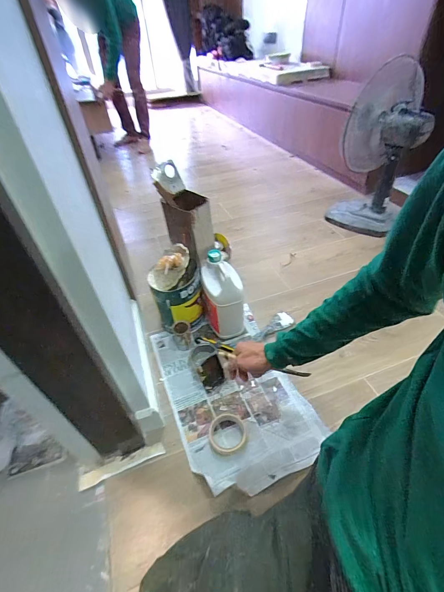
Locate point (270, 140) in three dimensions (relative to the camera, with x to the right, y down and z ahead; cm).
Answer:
(40.8, -131.6, 248.4)

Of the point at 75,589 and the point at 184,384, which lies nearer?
the point at 75,589

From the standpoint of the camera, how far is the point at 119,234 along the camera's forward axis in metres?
1.322

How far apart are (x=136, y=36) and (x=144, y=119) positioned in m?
0.896

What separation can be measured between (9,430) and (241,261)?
36.81 inches

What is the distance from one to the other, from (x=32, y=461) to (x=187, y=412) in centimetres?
39.6

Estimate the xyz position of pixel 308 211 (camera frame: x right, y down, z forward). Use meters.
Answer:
(0.455, -0.442, 1.541)

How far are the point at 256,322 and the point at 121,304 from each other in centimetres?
44.3

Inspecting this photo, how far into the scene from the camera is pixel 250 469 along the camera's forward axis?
0.663m

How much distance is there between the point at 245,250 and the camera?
128.4 centimetres

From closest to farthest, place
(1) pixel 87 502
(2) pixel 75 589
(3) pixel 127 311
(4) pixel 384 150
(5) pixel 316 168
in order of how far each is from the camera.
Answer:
(2) pixel 75 589
(1) pixel 87 502
(3) pixel 127 311
(4) pixel 384 150
(5) pixel 316 168

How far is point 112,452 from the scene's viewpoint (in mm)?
705

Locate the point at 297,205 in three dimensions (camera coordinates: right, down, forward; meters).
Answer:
(0.413, -0.497, 1.608)

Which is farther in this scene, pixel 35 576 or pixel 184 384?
pixel 184 384

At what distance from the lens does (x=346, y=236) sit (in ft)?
4.478

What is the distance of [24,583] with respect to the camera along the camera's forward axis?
571mm

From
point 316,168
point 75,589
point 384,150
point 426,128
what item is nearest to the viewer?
point 75,589

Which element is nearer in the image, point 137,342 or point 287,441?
point 287,441

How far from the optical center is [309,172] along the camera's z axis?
1918 mm

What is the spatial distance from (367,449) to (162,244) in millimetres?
1244

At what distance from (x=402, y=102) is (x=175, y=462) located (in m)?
1.512

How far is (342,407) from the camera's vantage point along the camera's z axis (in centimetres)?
77.4

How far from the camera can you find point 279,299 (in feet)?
3.543
